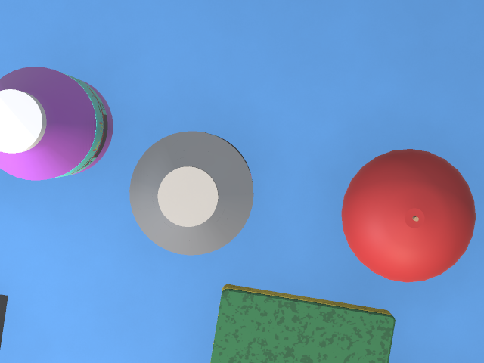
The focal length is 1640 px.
What distance separates point (83, 307) from the camera? Reply in plain English.

100.4 centimeters from the camera.

Looking at this photo, what's the depth of point (13, 170)? Reply in plain English.

About 85.4 centimeters.

Who is nearer to the camera, the bottle seen at (51, 124) or point (126, 249)? Reply in plain English.

The bottle seen at (51, 124), I think.

Depth estimate for point (244, 234), please. Reply in plain English.

Looks like 100.3 centimeters.

i need the depth for point (295, 122)
Reply in plain English.

Close to 100.1 centimeters.

Camera distance of point (167, 40)? Reply in plain English.

That's 100.0 centimeters.

What's the z-distance of point (344, 163) from the camera? Reply in plain English.

About 100.2 centimeters.

